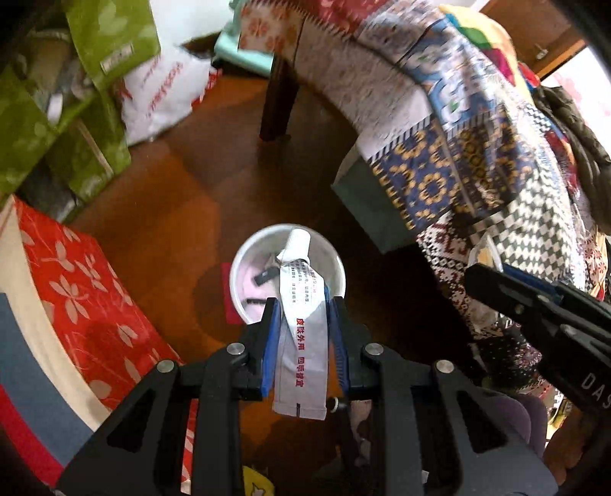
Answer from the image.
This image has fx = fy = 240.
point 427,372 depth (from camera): 6.4 cm
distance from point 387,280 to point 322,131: 48.1 cm
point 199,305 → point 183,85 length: 57.8 cm
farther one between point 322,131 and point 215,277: Point 322,131
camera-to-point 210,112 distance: 58.5 cm
